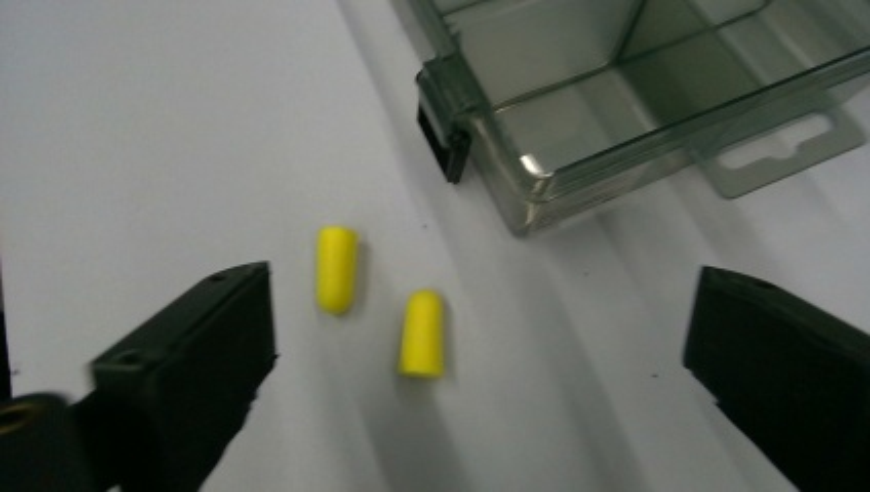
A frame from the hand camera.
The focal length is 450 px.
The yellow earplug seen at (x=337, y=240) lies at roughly 0.131 metres from the camera.
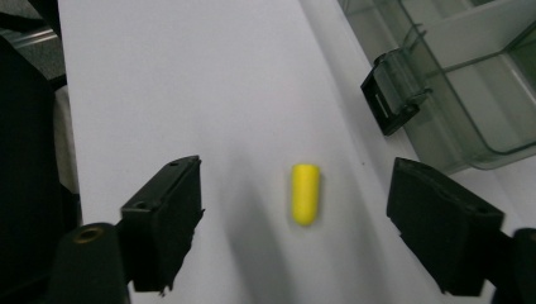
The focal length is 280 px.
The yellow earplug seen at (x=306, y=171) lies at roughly 0.114 metres from the camera.
